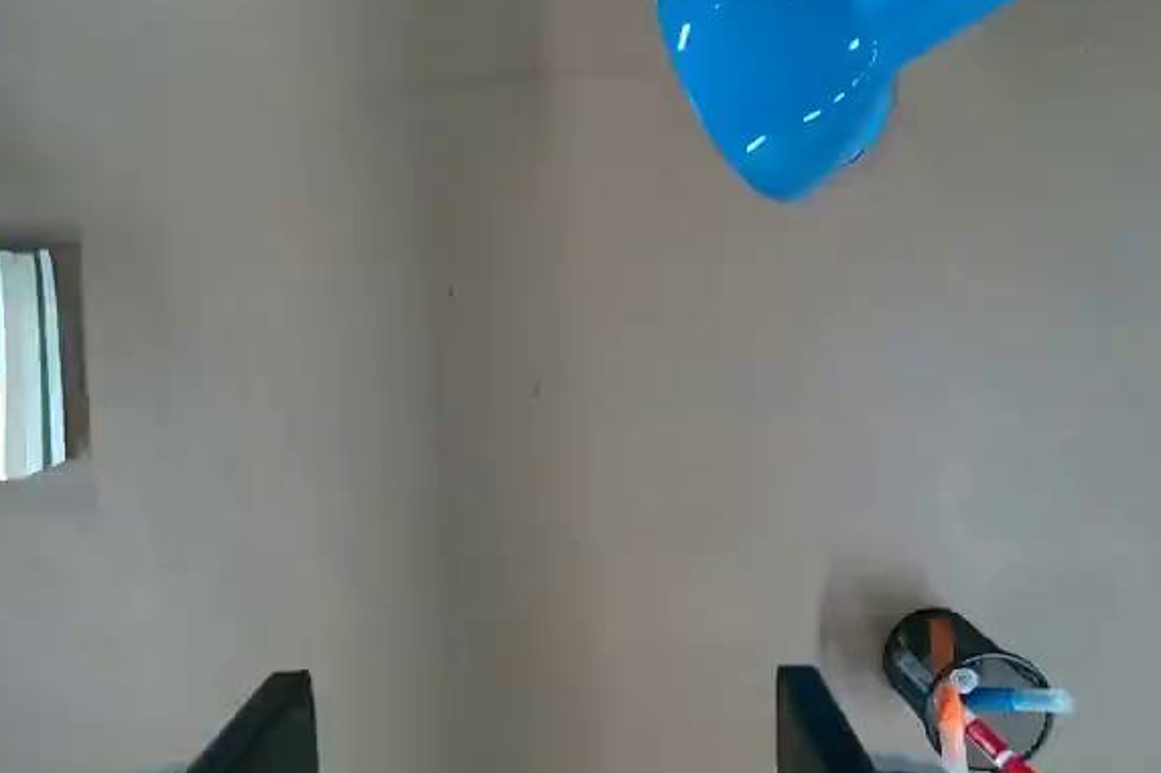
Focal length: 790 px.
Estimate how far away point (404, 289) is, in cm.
61.1
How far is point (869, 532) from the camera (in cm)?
62.2
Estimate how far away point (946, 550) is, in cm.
62.3
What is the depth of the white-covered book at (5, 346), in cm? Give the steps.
Real size ~ 16.7 cm
Edges: (5, 252), (5, 479)
Size in the image = 479 - 252 = 227 px
Distance = focal length * real size / size in the image = 790 * 16.7 / 227 = 58.1 cm
